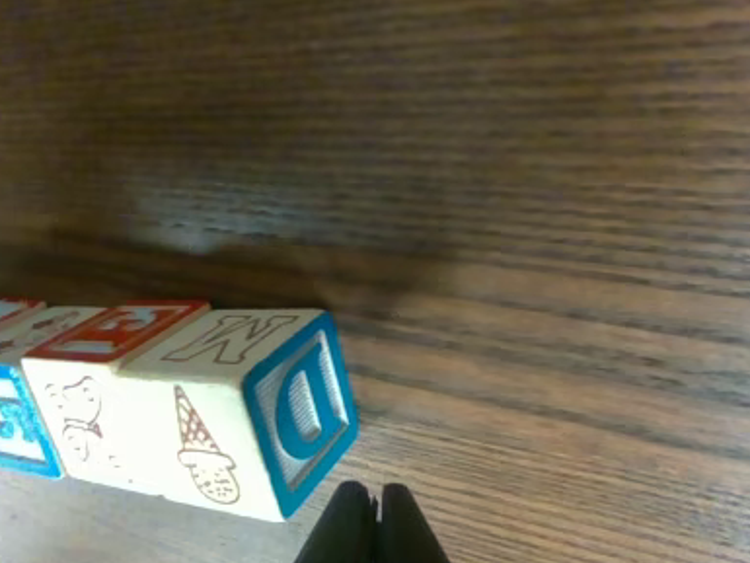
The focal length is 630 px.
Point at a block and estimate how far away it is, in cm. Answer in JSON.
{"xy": [240, 384], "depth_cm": 10.3}
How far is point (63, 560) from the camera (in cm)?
22.8
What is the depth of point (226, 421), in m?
0.106
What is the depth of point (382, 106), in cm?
10.6
